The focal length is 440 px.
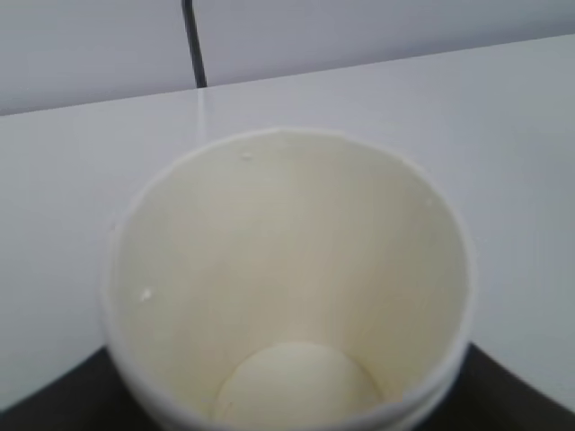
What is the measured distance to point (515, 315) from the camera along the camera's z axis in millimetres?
170

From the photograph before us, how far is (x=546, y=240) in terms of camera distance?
0.197 meters

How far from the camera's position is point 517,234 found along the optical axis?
7.85 inches

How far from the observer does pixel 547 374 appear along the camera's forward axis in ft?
0.501

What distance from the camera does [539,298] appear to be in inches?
6.91

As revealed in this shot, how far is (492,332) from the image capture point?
0.539ft

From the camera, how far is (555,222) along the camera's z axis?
205mm

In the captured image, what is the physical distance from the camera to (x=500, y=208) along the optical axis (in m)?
0.211

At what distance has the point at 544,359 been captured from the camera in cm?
15.7
